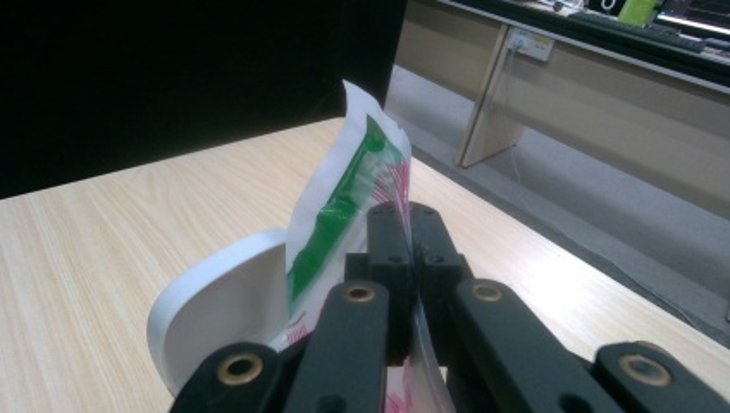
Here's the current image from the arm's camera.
The range offset of point (436, 141) beyond point (61, 209) is 170.8 cm.
Point (136, 71) lies at roughly 73.2 cm from the camera.
The front-to-back separation from point (212, 312) back to point (152, 97) is 63.9 cm.
Of point (255, 73) and point (426, 286), nearest the camera position is point (426, 286).
Point (152, 97) and point (61, 209) are 47.3 cm apart.
